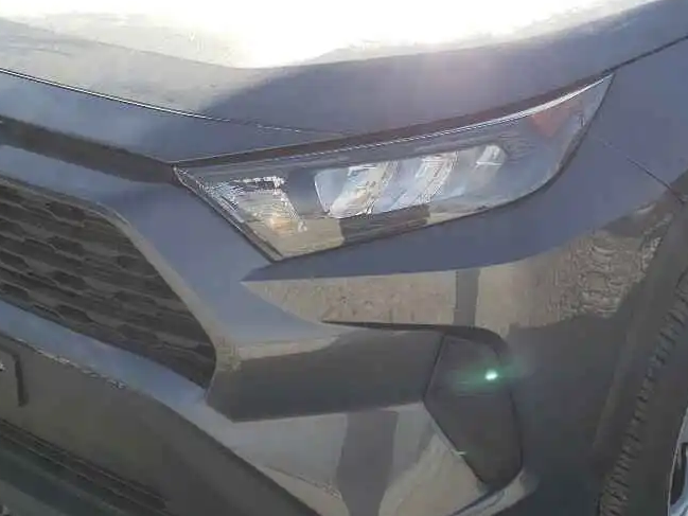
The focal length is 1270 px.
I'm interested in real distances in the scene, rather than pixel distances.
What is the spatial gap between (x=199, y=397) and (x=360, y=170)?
0.43 metres

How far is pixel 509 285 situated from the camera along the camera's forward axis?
1.95m

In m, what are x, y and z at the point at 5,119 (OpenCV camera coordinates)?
(-0.56, -0.24, 2.21)

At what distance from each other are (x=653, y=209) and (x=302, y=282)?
60 cm

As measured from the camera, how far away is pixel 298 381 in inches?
77.6

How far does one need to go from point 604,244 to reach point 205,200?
64 cm

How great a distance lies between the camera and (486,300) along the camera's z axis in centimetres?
194

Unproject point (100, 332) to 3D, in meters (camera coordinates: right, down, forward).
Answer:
(-0.39, 0.12, 2.15)

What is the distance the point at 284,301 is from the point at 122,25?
0.70m

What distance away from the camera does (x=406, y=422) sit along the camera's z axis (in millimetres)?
1967

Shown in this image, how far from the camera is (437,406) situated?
6.47 feet

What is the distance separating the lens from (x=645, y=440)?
218cm

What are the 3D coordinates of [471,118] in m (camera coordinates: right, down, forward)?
(0.20, -0.22, 1.99)

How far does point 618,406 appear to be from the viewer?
212 centimetres

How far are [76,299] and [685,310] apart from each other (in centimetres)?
104

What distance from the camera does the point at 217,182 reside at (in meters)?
1.99

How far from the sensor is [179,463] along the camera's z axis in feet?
6.75

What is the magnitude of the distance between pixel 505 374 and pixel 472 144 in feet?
1.19
